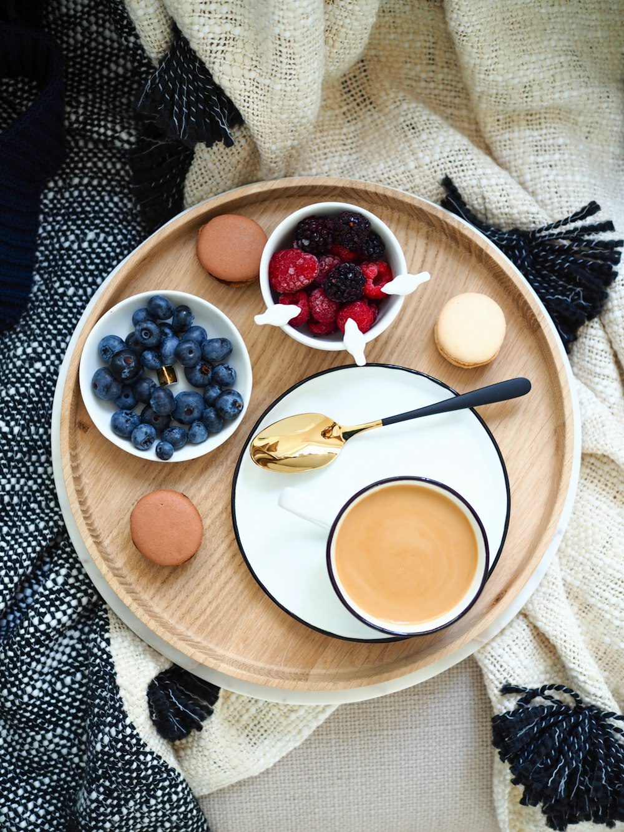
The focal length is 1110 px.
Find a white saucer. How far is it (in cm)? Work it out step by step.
Pixel: (354, 469)
Endpoints: (249, 567), (454, 394)
Size in the image = √((454 − 249)² + (567 − 394)²) = 268 px
Physical size ≈ 16.0 cm
Distance = focal length × physical size ÷ size in the image = 1110 × 16.0 ÷ 268 = 66.3 cm
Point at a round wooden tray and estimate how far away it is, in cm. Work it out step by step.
Pixel: (218, 569)
Endpoints: (131, 611), (509, 265)
Size in the image = √((509 − 131)² + (611 − 265)²) = 512 px
Physical size ≈ 30.9 cm
Distance = focal length × physical size ÷ size in the image = 1110 × 30.9 ÷ 512 = 67.0 cm
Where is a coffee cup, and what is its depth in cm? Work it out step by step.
Pixel: (403, 552)
Endpoints: (279, 499), (483, 587)
Size in the image = √((483 − 279)² + (587 − 499)²) = 222 px
Physical size ≈ 12.6 cm
Distance = focal length × physical size ÷ size in the image = 1110 × 12.6 ÷ 222 = 63.0 cm
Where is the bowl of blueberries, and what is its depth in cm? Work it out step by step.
Pixel: (165, 375)
Endpoints: (95, 324), (234, 429)
Size in the image = √((234 − 95)² + (429 − 324)²) = 174 px
Physical size ≈ 10.2 cm
Distance = focal length × physical size ÷ size in the image = 1110 × 10.2 ÷ 174 = 65.1 cm
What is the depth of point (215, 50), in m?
0.648
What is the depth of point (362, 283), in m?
0.635
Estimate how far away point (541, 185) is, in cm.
73.1
